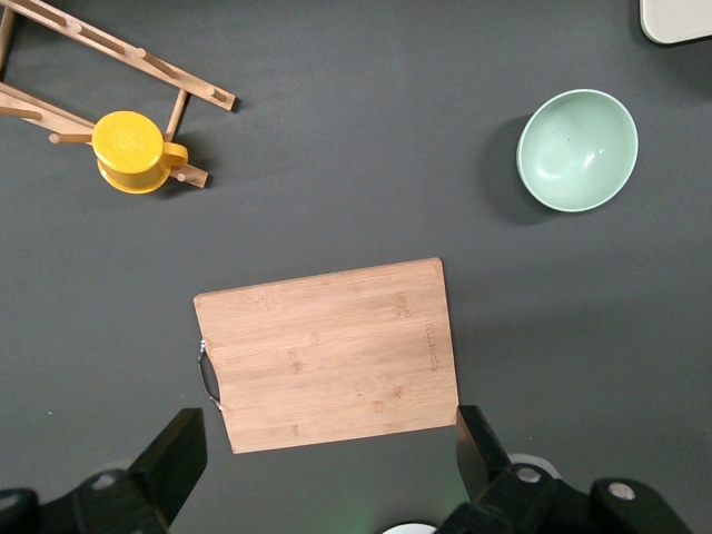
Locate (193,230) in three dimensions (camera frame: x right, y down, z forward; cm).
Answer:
(-21.9, -5.4, 56.6)

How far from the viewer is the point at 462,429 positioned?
141mm

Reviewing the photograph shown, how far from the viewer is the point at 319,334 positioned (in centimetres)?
57.9

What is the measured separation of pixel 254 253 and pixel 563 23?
471mm

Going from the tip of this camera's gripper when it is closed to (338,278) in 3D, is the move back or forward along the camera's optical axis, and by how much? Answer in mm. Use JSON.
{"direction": "forward", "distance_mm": 398}

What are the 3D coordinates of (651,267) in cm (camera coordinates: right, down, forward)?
(38.5, -0.5, 56.3)

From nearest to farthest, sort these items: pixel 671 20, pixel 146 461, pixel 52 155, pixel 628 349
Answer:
pixel 146 461 → pixel 671 20 → pixel 52 155 → pixel 628 349

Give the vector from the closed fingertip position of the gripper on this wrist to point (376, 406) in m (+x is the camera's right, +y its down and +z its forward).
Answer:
(0.034, 0.126, 0.436)

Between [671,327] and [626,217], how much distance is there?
6.62 inches

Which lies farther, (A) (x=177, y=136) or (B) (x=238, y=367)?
(B) (x=238, y=367)

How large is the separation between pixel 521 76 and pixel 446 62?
0.092 m

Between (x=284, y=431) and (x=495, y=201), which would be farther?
(x=284, y=431)

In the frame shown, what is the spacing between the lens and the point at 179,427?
0.133m

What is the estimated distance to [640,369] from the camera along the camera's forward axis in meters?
0.593

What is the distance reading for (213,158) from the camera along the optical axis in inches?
21.50

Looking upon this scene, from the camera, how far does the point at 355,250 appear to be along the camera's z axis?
1.860 ft

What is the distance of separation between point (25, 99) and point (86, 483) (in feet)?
1.954

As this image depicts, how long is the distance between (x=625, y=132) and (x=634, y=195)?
0.314 feet

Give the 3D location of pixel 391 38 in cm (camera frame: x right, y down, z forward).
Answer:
(3.8, -28.0, 51.3)

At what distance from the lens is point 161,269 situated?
22.73 inches

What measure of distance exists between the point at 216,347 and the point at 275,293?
0.114 meters

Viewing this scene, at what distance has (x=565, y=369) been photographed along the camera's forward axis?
595 millimetres

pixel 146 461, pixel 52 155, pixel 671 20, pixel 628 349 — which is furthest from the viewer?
pixel 628 349

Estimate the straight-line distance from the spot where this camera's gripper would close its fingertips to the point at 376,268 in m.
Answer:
0.403

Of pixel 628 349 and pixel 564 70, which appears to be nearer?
pixel 564 70

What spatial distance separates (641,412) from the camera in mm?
606

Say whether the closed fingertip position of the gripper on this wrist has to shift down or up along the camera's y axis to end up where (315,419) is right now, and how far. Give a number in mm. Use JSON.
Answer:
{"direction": "down", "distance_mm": 147}
